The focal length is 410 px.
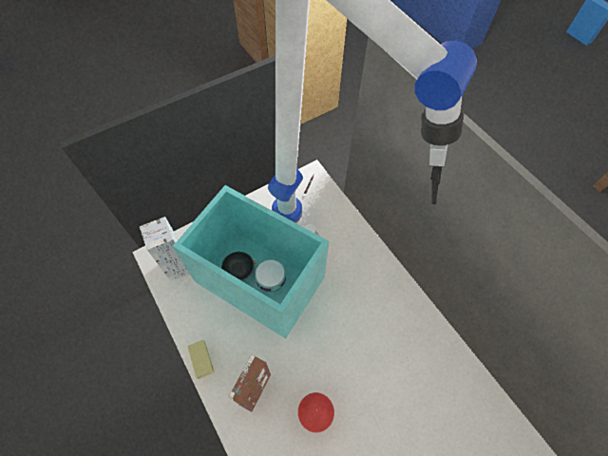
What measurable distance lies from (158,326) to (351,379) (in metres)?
1.011

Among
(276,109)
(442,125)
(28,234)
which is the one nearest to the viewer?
(442,125)

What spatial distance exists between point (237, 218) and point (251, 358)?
394 millimetres

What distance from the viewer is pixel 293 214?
1.192 m

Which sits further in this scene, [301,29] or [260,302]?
[260,302]

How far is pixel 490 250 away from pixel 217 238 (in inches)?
27.80

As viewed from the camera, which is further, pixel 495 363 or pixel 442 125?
pixel 495 363

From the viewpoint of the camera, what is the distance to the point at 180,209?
1454 mm

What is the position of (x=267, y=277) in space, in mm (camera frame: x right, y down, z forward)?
(-98, 134, 1091)

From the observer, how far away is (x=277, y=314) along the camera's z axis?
0.893 metres

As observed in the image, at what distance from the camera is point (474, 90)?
2.393 meters

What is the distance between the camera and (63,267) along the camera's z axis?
6.001 ft

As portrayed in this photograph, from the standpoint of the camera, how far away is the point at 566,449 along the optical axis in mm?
1146

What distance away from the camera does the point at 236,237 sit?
119.1cm

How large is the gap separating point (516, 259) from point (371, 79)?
0.597m

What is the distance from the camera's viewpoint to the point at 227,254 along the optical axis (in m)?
1.163

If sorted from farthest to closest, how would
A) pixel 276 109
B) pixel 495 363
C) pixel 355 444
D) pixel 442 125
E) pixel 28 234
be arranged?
1. pixel 28 234
2. pixel 495 363
3. pixel 355 444
4. pixel 276 109
5. pixel 442 125

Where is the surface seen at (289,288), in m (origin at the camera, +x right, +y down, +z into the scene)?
(-0.040, 0.165, 1.113)

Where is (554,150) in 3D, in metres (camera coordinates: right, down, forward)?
(1.339, -0.414, 2.174)

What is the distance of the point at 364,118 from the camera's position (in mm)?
1245

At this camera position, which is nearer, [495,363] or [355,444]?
[355,444]

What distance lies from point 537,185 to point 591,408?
0.585 metres

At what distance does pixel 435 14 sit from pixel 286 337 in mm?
2357
